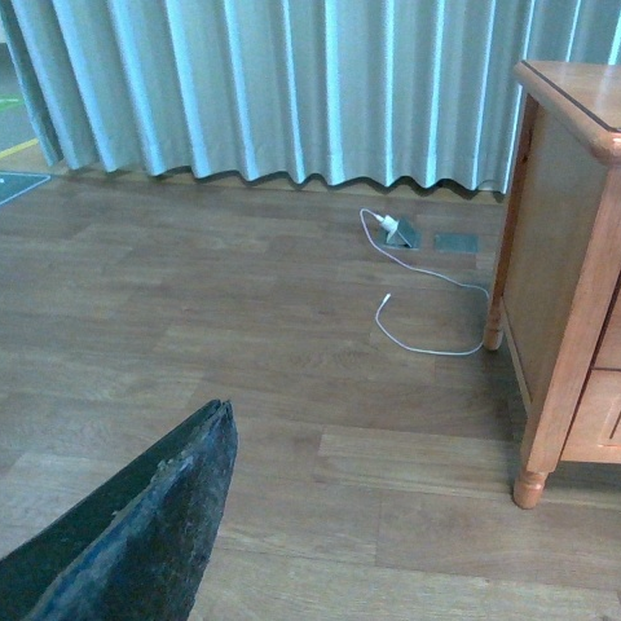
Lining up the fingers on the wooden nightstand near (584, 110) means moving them 167 mm right and 0 mm up.
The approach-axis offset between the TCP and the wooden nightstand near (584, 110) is 415 mm.
